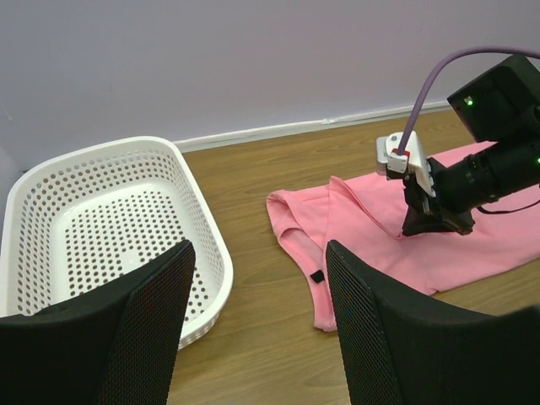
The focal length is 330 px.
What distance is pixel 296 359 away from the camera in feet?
1.268

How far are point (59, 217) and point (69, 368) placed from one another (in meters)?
0.549

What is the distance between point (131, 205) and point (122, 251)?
94mm

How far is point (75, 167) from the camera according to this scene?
0.517m

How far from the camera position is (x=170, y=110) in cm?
62.6

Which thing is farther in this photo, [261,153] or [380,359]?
[261,153]

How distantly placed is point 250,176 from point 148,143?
180 mm

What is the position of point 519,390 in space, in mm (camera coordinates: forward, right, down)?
(39, 29, 22)

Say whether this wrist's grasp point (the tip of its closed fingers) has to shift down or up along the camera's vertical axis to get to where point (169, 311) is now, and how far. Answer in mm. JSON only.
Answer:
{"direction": "down", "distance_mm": 20}

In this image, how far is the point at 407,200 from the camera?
39.5 cm

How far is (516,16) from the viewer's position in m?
0.683

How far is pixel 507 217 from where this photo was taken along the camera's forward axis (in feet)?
1.735

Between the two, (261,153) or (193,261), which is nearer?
(193,261)

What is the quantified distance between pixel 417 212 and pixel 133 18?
50.3 cm

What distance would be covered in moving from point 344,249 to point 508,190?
1.028 ft

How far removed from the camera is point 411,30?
25.29 inches

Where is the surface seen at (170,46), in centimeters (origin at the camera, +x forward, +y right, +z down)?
(54.7, -17.0, -26.8)

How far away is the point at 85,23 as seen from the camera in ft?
1.613

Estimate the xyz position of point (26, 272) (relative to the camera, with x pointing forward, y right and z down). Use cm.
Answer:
(39.8, -30.0, 7.9)

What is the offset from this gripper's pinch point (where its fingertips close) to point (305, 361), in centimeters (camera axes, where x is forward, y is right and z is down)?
(23.6, 4.5, 16.5)

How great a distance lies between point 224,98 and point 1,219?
42.5cm

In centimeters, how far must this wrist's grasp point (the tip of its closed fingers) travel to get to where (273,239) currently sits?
35.7

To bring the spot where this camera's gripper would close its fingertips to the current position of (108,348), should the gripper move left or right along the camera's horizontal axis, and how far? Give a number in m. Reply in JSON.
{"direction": "left", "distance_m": 0.031}

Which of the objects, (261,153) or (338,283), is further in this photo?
(261,153)

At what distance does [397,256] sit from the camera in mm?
476

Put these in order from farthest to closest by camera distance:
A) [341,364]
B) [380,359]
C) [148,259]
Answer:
[148,259]
[341,364]
[380,359]

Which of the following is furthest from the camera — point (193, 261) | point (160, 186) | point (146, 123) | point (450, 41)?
point (450, 41)
